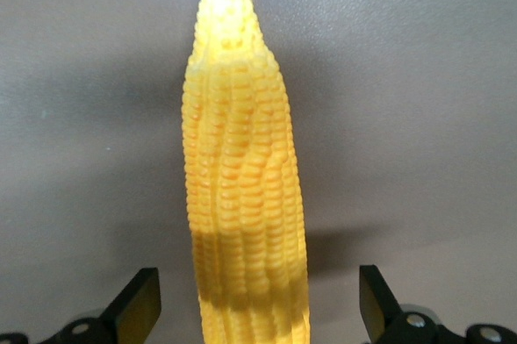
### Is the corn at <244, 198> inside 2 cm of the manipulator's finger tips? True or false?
false

